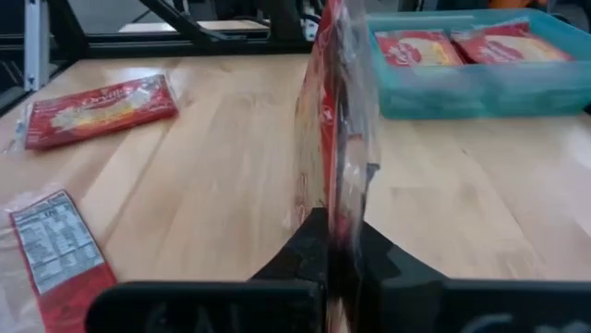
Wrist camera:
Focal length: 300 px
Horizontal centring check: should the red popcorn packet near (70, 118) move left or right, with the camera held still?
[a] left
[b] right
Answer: b
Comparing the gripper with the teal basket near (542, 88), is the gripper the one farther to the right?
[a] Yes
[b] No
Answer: b
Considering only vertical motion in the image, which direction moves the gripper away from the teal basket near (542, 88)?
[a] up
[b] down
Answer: b
